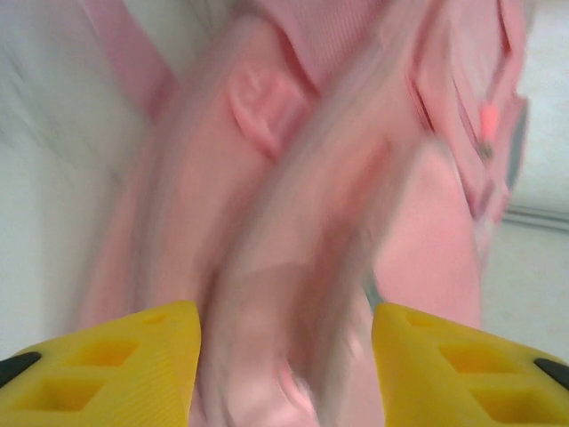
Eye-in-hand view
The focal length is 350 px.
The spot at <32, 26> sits 12 centimeters from the camera.
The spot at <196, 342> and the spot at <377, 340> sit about 5 centimeters from each other.
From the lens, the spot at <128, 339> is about 7 centimeters away.
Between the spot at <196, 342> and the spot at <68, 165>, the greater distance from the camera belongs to the spot at <68, 165>.
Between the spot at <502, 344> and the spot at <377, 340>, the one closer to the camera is the spot at <502, 344>.
